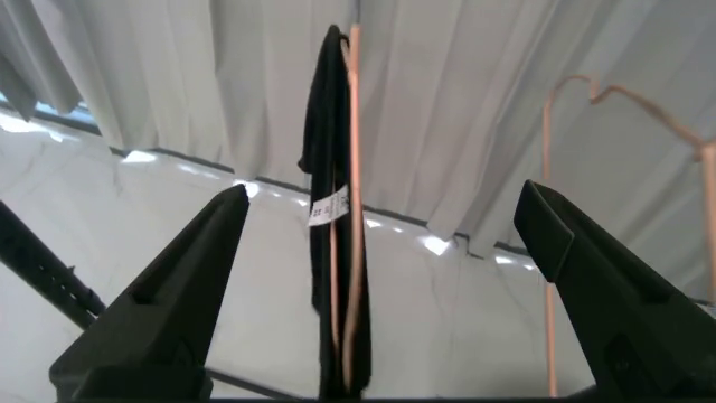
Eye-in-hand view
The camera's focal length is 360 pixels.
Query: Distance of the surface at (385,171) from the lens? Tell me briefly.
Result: 1294 mm, roughly.
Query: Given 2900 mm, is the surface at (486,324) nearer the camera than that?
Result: Yes
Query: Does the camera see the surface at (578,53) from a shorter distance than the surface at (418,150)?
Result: Yes
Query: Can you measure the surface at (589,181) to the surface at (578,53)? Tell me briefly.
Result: Around 435 mm, point to point.
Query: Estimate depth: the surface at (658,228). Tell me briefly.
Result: Looks like 1127 mm.
